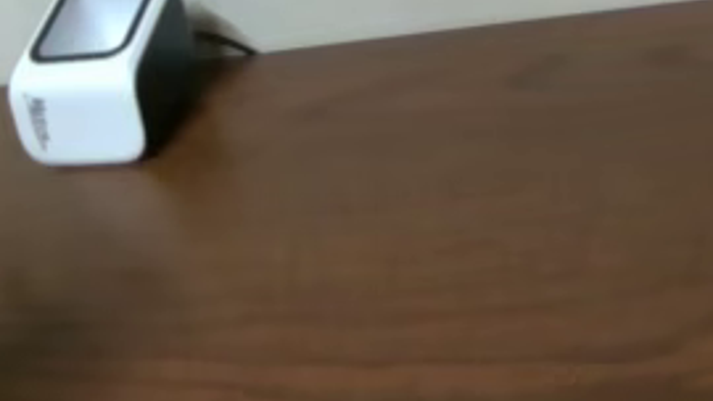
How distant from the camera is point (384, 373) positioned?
343mm

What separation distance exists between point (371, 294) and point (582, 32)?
27.3 centimetres

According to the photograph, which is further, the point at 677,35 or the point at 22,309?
the point at 677,35

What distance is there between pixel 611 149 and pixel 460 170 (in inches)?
3.10

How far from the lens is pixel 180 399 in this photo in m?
0.36

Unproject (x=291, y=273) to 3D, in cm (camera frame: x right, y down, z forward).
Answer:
(-3.0, 3.4, 40.7)

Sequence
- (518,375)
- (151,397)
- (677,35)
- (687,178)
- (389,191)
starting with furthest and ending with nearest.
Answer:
(677,35), (389,191), (687,178), (151,397), (518,375)

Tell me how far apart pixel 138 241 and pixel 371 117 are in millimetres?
154

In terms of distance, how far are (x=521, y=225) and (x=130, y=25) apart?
0.28m

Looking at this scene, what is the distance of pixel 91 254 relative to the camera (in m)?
0.46

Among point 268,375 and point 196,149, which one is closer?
point 268,375

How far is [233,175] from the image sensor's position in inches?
19.43

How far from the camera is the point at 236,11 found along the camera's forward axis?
0.62 m

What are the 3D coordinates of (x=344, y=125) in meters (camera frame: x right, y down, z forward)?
(-0.007, -0.046, 0.518)

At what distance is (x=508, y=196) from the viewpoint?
42.1 centimetres

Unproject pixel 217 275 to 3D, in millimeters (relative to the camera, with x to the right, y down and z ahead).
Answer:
(-66, 36, 420)

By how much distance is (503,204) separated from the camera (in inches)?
16.45

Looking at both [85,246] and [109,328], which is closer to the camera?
[109,328]

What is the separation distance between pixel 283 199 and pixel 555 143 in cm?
14.9

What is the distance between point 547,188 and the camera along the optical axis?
16.56 inches

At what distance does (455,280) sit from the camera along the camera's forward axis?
37.9cm

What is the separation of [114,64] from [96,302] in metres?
0.16

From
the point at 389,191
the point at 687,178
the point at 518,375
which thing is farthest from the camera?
the point at 389,191
